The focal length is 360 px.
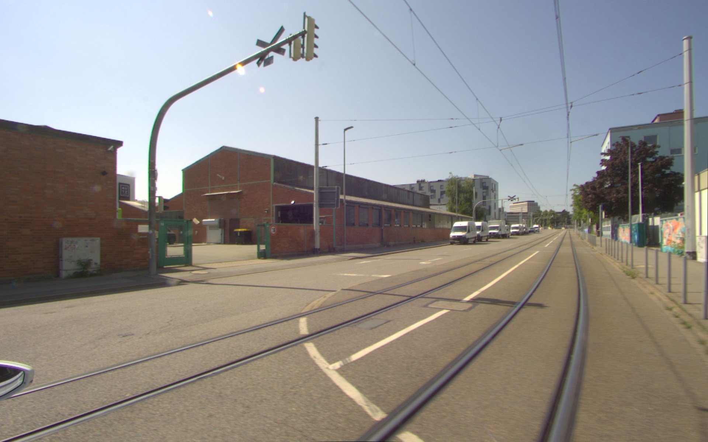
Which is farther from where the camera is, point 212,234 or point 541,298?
point 212,234

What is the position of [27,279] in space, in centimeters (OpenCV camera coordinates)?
(-1100, 168, 1217)

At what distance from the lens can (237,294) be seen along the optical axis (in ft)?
31.1

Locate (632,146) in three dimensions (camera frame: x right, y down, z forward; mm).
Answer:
(30955, -8741, 40233)

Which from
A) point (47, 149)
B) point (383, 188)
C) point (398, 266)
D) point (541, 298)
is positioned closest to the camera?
point (541, 298)

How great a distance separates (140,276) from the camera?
44.0 feet

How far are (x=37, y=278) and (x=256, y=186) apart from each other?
66.5ft

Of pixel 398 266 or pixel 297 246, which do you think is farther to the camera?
pixel 297 246

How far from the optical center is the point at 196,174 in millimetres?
36082

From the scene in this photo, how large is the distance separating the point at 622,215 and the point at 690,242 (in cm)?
2809

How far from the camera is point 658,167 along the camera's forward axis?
38.2 m

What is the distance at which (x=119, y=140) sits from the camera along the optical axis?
14352 millimetres

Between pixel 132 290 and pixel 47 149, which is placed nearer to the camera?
pixel 132 290

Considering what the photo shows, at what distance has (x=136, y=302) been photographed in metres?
8.71

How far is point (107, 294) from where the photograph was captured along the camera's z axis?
10368 millimetres

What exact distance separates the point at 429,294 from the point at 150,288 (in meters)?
8.62

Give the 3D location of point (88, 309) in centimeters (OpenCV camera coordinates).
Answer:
(-586, 173, 799)

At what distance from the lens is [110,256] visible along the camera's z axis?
1426 centimetres

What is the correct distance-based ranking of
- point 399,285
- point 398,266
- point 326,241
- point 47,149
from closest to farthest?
1. point 399,285
2. point 47,149
3. point 398,266
4. point 326,241

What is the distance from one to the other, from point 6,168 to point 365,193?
35137 mm

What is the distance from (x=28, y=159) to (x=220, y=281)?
24.6 ft

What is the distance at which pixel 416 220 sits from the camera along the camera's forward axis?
140 feet

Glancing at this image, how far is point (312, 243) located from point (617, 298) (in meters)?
19.3
